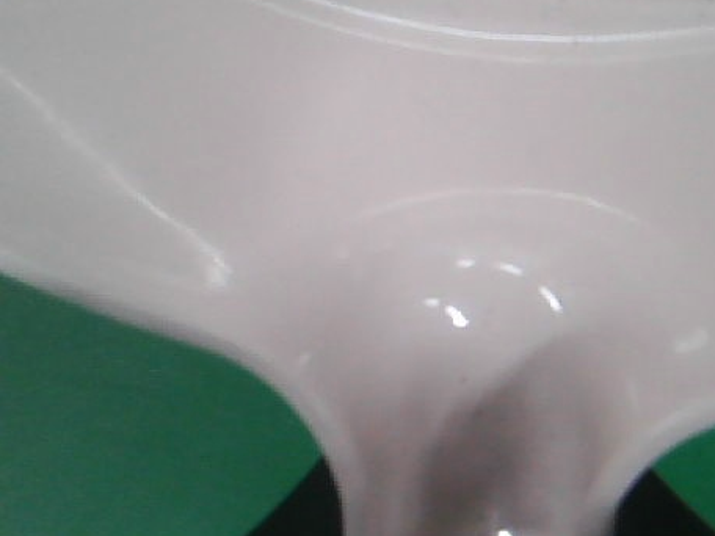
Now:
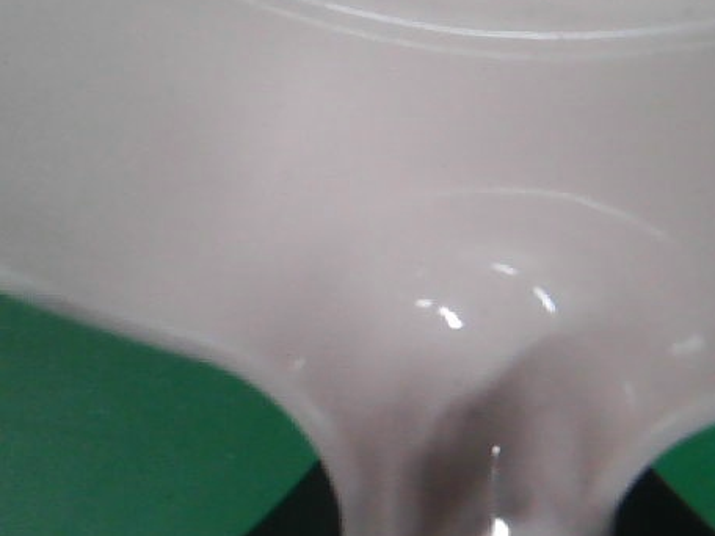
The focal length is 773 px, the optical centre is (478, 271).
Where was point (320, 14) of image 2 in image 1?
[337, 25]
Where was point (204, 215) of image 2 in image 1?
[219, 218]
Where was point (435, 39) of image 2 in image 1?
[448, 50]
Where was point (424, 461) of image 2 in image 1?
[425, 466]
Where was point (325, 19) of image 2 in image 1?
[341, 29]
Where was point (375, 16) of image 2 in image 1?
[390, 27]
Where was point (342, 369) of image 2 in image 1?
[350, 373]
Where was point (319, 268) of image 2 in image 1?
[328, 273]
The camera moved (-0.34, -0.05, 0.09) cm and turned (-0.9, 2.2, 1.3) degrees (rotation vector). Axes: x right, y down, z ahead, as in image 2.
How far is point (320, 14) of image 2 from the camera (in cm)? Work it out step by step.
Same point in image 1: (337, 25)
Lens distortion: small
With the camera's turn undone = (337, 25) rotated by (0.9, -2.2, -1.3) degrees = (300, 13)
Disparity in x = 300 - 320 = -20 px
Pixels from centre = 300 - 478 = -178 px
Depth = (focal length · move right - pixels from centre · move ahead) / disparity = (773 · (-0.34) - (-178) · 0.09) / (-20) = (-262.82 - (-16.02)) / (-20) = -246.8 / (-20) = 12.3 cm
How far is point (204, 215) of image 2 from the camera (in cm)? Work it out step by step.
Same point in image 1: (219, 218)
Lens distortion: small
With the camera's turn undone = (219, 218) rotated by (0.9, -2.2, -1.3) degrees = (184, 211)
Disparity in x = 184 - 204 = -20 px
Pixels from centre = 184 - 478 = -294 px
Depth = (focal length · move right - pixels from centre · move ahead) / disparity = (773 · (-0.34) - (-294) · 0.09) / (-20) = (-262.82 - (-26.46)) / (-20) = -236.36 / (-20) = 11.8 cm
